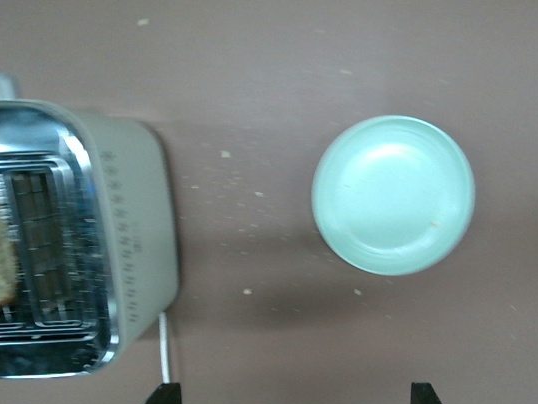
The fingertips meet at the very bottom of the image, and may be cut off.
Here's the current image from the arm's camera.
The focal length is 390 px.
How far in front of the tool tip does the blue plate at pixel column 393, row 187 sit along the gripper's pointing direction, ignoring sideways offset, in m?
About 0.346 m
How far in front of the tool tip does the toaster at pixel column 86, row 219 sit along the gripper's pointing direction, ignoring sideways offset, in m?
About 0.167 m
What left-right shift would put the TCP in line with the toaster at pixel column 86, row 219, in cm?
18.9 cm to the left
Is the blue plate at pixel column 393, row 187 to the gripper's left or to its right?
Right
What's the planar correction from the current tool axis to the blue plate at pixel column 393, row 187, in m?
0.102 m to the right, 0.106 m up
